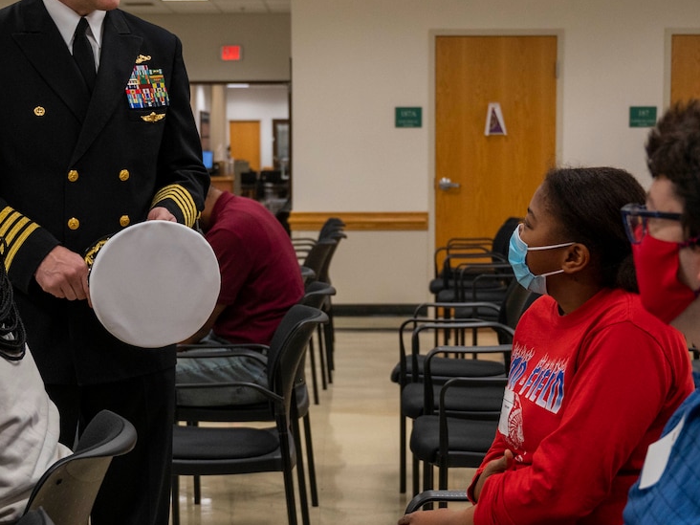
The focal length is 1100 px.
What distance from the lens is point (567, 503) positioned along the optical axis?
1.67 metres

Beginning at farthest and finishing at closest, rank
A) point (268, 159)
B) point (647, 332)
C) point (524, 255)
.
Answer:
1. point (268, 159)
2. point (524, 255)
3. point (647, 332)

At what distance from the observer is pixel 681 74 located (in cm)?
840

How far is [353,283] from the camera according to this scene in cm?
867

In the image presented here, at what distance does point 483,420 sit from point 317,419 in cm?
187

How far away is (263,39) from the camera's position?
1401cm

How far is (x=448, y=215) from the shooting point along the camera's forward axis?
8.59 m

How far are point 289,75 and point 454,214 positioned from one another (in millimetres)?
6081

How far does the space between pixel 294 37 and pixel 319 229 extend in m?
1.47

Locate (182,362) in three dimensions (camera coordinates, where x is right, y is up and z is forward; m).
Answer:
(-0.53, -0.31, 3.42)

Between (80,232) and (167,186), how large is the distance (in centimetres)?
22

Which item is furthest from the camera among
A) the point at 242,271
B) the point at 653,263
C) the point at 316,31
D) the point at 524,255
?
the point at 316,31

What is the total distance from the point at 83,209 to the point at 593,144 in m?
6.76

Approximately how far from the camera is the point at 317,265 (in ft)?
18.7

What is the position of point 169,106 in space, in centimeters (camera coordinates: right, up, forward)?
(-39, 33, 236)

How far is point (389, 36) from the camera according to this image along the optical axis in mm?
8400

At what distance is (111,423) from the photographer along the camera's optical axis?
5.75 feet

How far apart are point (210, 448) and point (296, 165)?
5.70 metres

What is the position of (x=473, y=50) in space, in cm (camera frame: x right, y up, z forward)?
(95, 163, 845)

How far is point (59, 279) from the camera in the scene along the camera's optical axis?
2.04 meters

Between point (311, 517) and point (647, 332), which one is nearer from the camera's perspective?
point (647, 332)

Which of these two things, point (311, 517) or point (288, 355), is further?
point (311, 517)

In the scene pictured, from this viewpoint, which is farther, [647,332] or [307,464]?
[307,464]
